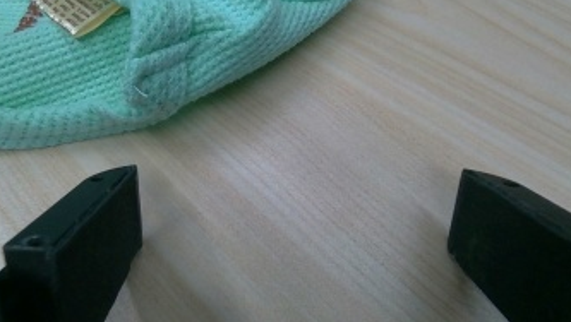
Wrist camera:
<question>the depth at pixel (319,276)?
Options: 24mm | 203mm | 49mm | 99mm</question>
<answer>99mm</answer>
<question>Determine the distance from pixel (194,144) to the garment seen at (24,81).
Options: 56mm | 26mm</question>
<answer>56mm</answer>
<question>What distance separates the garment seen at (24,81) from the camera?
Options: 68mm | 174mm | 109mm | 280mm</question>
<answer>109mm</answer>
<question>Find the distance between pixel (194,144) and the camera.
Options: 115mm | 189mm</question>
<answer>115mm</answer>
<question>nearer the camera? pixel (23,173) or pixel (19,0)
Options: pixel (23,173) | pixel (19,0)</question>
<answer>pixel (23,173)</answer>
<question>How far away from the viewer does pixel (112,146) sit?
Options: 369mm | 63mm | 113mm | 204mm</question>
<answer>113mm</answer>
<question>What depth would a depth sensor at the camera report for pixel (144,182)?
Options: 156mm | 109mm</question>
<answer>109mm</answer>
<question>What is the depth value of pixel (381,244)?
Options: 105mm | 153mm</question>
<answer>105mm</answer>
